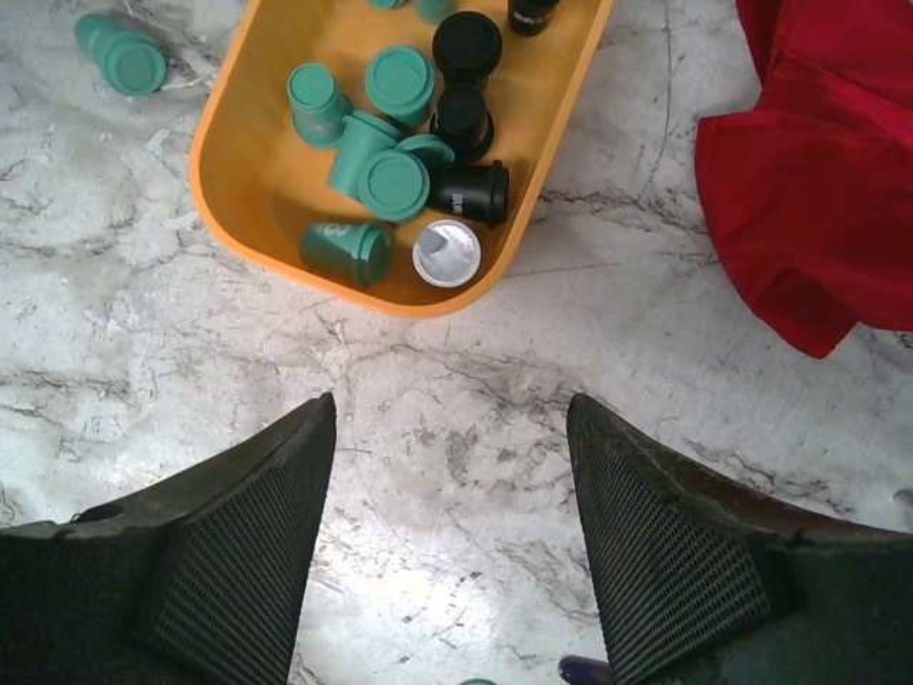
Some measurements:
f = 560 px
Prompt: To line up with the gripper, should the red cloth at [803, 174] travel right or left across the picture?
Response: left

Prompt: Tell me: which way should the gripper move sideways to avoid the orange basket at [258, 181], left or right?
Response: right

